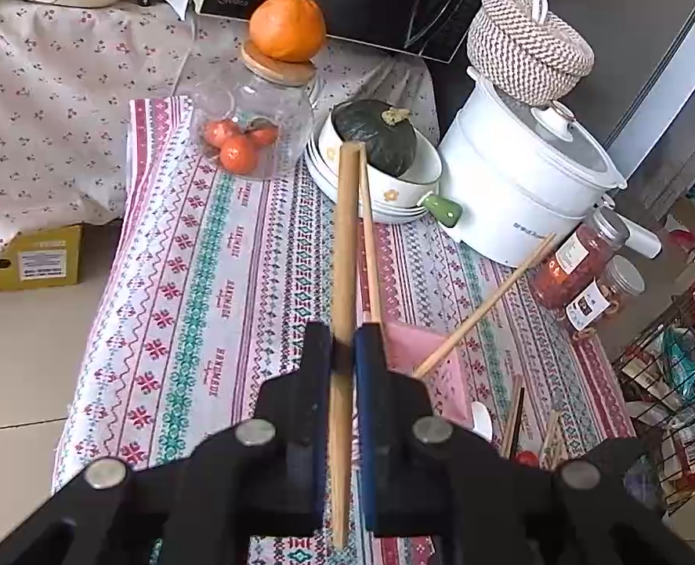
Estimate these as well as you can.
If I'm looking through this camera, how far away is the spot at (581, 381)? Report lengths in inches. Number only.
21.2
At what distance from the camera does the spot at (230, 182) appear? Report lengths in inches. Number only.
19.3
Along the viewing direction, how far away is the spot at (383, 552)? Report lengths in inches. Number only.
12.2
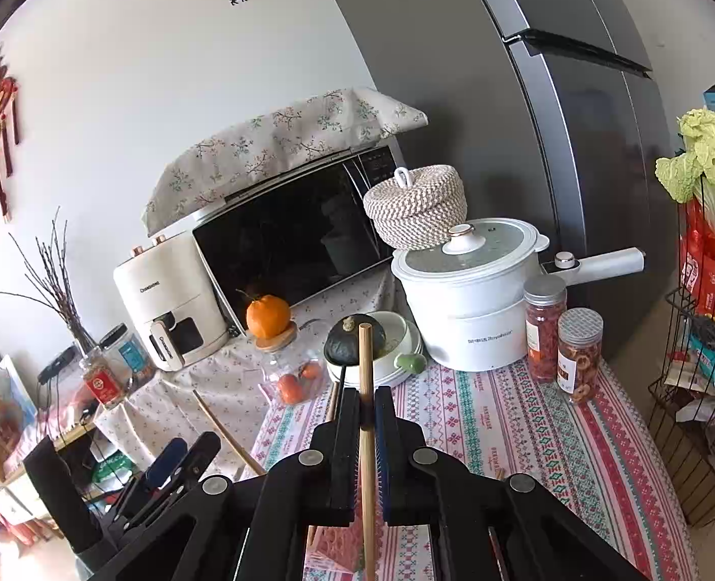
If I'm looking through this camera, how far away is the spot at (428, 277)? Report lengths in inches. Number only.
15.7
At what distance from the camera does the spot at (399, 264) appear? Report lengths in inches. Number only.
18.8
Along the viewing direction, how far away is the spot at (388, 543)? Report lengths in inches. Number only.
10.1
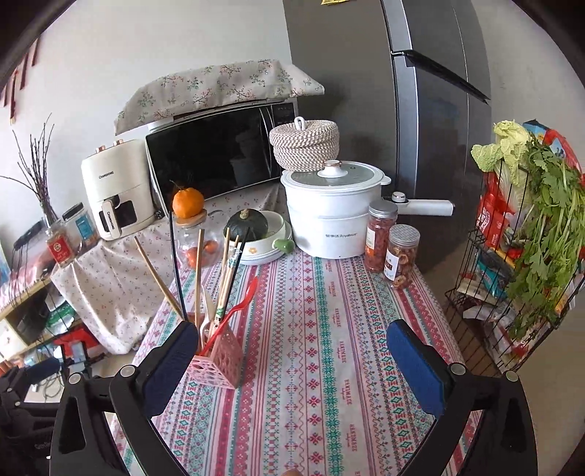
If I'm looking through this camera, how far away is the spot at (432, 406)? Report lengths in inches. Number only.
2.3
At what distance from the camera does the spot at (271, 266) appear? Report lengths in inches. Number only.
20.5
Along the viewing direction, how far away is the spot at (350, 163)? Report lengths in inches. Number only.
21.4
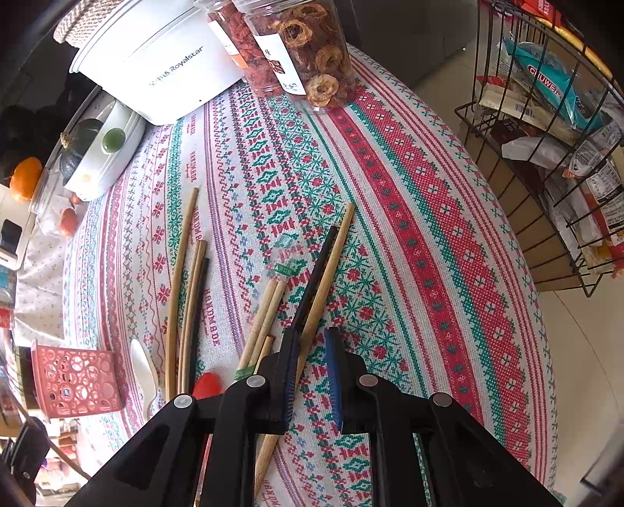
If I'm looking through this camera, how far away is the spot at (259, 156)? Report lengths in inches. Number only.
6.6
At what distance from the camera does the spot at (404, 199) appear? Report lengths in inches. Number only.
5.0
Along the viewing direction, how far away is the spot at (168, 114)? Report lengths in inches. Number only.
7.6
